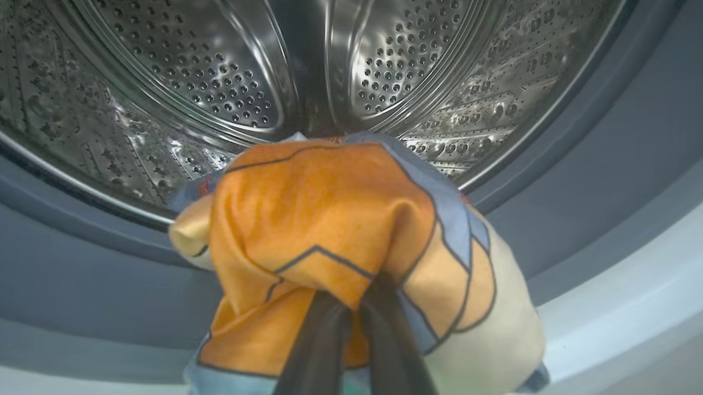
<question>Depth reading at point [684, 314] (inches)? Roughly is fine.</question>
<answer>Looks like 6 inches.</answer>
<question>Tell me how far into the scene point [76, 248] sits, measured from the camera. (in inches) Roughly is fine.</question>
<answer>Looks like 5 inches.</answer>
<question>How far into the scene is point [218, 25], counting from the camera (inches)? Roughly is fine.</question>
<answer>It's roughly 13 inches from the lens.</answer>
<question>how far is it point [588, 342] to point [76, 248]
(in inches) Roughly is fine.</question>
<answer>Approximately 11 inches.</answer>
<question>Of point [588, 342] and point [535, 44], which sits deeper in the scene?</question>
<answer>The more distant is point [535, 44].</answer>
